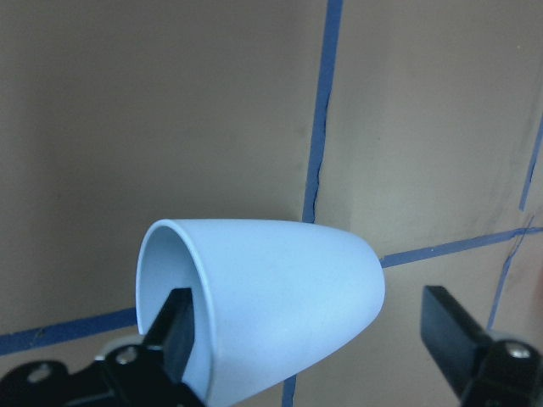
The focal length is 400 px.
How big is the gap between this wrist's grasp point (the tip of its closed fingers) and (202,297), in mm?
46

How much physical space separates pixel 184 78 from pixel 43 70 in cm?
5.5

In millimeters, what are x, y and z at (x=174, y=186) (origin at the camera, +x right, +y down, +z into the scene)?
(-50, -7, 189)

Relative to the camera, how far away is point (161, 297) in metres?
0.18

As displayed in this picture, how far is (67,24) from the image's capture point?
15.0 cm

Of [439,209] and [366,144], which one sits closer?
[366,144]

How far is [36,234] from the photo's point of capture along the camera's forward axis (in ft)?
0.54

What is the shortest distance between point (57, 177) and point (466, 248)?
31.2cm

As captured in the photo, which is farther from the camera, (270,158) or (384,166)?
(384,166)

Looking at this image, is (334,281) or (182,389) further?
(334,281)

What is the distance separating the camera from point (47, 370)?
0.308ft

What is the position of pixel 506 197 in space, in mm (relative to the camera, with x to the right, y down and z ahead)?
(203, -4, 351)

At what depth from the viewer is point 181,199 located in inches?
7.60

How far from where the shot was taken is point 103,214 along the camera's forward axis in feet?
0.58

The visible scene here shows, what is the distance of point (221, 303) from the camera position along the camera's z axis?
130mm

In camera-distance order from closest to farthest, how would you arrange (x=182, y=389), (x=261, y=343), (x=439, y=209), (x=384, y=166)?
1. (x=182, y=389)
2. (x=261, y=343)
3. (x=384, y=166)
4. (x=439, y=209)

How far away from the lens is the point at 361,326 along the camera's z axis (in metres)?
0.19

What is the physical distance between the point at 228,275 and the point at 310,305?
3.8cm

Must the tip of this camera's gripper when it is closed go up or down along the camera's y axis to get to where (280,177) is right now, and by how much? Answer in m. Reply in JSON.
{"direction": "up", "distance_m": 0.052}

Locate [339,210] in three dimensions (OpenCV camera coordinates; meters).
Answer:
(0.039, 0.005, 0.250)

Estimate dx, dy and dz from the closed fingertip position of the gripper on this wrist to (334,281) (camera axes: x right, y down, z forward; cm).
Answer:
(1.2, -0.5, 0.8)

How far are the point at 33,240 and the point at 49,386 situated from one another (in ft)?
0.30

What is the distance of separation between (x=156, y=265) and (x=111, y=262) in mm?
25

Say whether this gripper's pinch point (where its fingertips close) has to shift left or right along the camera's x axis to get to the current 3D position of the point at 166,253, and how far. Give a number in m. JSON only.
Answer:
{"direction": "left", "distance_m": 0.061}

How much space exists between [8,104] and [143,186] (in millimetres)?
60

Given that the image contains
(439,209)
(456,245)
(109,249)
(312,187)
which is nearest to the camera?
(109,249)

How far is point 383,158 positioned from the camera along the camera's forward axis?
0.26m
